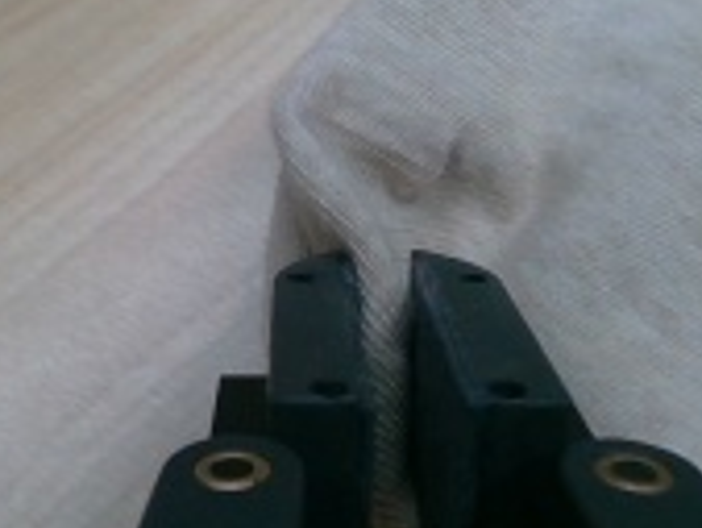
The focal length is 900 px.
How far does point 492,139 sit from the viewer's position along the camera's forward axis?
112mm

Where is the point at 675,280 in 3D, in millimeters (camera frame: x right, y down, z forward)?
(36, 2, 103)

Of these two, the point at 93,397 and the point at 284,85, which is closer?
the point at 93,397

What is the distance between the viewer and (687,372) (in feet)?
0.325

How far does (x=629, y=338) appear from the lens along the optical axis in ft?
0.329

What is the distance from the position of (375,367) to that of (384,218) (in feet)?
0.062

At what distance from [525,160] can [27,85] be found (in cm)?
7.8

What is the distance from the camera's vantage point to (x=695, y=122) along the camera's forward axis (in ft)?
0.376

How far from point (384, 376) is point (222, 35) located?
0.072 meters

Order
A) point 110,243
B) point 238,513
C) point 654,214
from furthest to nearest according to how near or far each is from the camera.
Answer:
point 110,243
point 654,214
point 238,513

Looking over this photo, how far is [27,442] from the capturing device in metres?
0.114

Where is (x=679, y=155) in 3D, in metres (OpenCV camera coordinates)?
(0.039, -0.013, 0.111)

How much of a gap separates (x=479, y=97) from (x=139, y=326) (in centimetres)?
5.4

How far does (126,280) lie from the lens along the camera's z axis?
12.4cm

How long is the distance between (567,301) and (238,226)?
0.160 ft

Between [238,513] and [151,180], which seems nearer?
[238,513]

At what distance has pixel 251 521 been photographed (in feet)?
0.208

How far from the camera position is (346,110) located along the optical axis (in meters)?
0.113

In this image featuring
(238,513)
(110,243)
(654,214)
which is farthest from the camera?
(110,243)

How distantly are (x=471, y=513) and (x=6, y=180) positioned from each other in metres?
0.089

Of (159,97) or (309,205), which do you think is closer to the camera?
(309,205)

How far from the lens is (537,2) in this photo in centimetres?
12.6

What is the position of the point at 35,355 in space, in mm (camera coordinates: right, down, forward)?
(-43, 12, 119)
